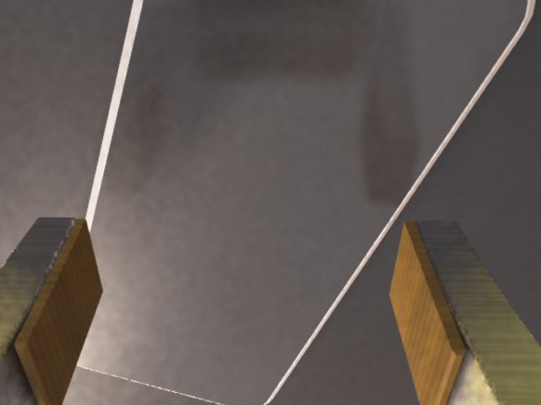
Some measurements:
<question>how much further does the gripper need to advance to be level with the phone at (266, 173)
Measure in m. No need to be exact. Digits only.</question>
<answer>0.02</answer>
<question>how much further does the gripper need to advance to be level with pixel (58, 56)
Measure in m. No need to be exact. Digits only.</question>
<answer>0.03</answer>
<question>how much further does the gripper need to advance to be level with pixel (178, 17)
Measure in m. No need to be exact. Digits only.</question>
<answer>0.02</answer>
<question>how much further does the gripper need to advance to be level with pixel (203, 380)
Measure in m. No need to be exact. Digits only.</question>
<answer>0.02</answer>
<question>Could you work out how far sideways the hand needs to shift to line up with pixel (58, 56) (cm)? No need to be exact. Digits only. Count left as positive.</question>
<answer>4</answer>
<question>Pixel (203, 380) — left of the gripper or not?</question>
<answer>yes</answer>
